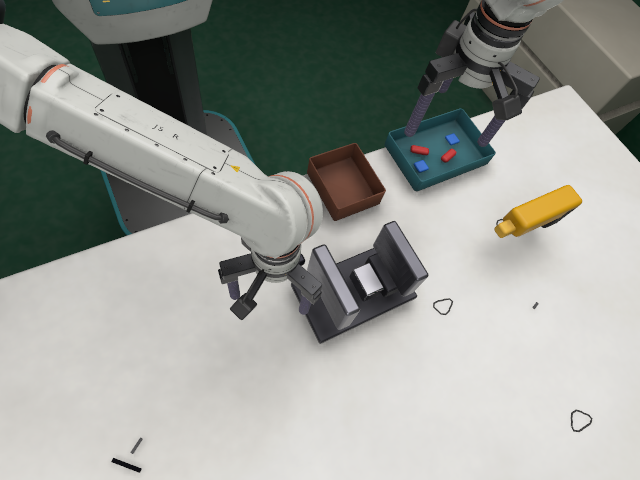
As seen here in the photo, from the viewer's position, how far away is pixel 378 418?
2.562ft

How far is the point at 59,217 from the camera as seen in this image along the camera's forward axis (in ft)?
5.459

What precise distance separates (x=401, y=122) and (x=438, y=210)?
1.216m

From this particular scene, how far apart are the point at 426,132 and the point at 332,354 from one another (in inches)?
23.74

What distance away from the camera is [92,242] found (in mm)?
1637

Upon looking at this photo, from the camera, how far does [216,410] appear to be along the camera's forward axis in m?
0.753

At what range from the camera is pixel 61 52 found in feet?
6.618

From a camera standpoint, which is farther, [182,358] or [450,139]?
[450,139]

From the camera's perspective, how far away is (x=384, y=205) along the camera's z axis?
981mm

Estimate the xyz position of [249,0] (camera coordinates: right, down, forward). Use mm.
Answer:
(-378, -1283, 2338)

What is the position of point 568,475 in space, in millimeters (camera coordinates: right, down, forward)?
(444, 421, 780)

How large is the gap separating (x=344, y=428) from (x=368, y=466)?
72mm

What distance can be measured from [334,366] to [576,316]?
0.531 m

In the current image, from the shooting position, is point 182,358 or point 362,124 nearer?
point 182,358

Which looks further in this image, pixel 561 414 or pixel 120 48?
pixel 120 48

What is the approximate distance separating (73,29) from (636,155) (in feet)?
9.171

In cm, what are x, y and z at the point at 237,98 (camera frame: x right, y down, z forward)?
(-38.4, -65.9, 203.2)

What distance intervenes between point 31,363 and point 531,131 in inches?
48.13

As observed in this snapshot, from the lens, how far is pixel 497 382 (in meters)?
0.837

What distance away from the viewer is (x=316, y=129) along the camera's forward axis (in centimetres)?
201.1

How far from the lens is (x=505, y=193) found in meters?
1.040

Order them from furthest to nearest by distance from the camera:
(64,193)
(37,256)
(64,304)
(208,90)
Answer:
1. (208,90)
2. (64,193)
3. (37,256)
4. (64,304)

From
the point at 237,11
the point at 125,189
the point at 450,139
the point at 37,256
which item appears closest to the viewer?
the point at 450,139
